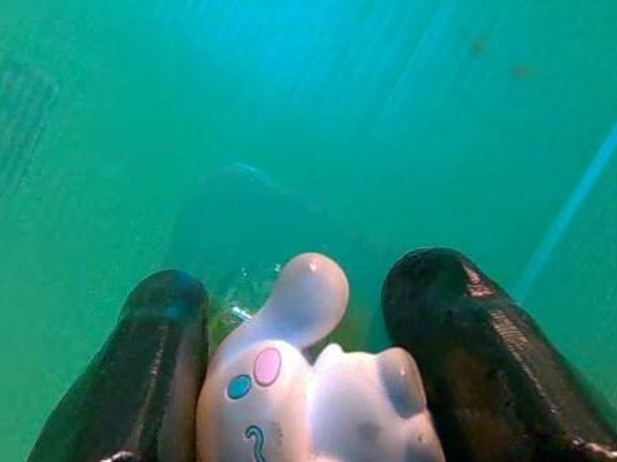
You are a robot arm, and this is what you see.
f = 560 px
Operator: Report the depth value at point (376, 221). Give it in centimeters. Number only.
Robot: 11.0
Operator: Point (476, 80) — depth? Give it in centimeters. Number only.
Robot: 11.0
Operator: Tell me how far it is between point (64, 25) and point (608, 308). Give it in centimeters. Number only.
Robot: 12.2
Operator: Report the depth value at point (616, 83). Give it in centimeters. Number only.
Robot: 10.8
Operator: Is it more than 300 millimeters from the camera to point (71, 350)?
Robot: No.
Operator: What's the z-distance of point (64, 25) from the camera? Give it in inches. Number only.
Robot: 4.6
